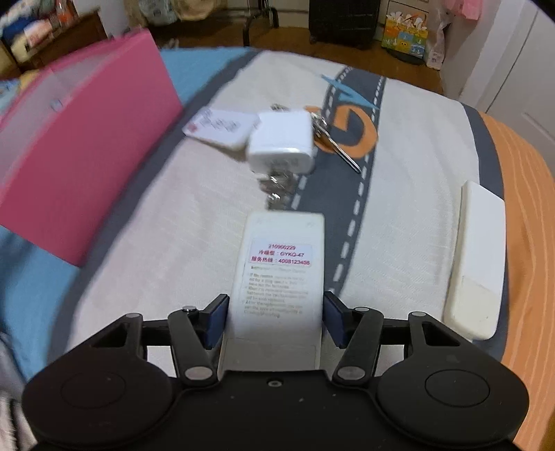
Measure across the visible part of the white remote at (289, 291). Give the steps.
True size ≈ 4.7 cm
Edges: (231, 290), (323, 293)
Apparent size = √((323 − 231)² + (293 − 290)²) = 92 px
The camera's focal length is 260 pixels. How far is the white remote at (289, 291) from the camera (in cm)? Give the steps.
Distance = focal length × true size ÷ apparent size = 260 × 4.7 ÷ 92 = 13.3 cm
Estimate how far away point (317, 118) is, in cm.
22.0
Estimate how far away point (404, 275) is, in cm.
17.2
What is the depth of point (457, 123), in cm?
23.8
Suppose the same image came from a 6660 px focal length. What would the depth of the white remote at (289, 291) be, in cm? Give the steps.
Distance = focal length × true size ÷ apparent size = 6660 × 4.7 ÷ 92 = 340.2 cm
